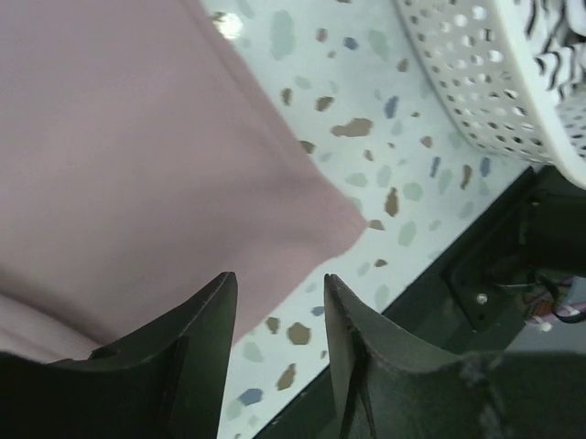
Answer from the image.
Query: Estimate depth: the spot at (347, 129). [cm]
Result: 23.1 cm
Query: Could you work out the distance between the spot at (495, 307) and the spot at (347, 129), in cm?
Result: 20.0 cm
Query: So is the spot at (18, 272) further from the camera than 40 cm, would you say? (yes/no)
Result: No
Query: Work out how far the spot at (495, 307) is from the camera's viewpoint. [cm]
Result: 29.8 cm
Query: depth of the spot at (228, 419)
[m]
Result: 0.224 m
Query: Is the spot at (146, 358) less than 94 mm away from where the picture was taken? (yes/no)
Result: Yes
